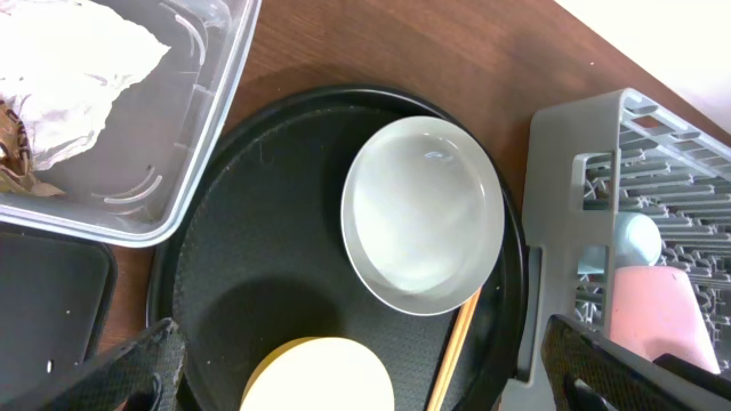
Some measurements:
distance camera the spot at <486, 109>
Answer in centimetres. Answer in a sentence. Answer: It's roughly 42.6 cm from the lens.
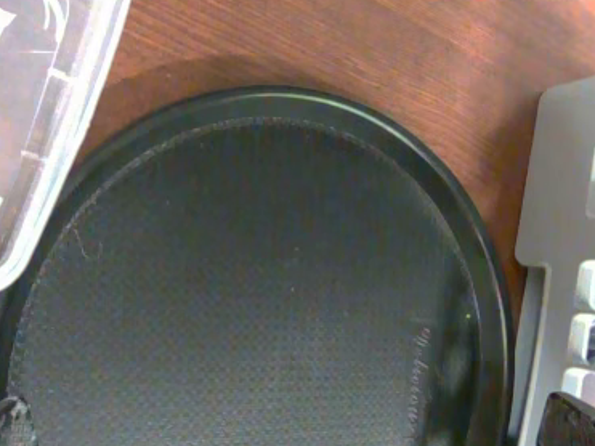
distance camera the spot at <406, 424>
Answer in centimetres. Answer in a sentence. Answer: It's roughly 37.3 cm from the lens.
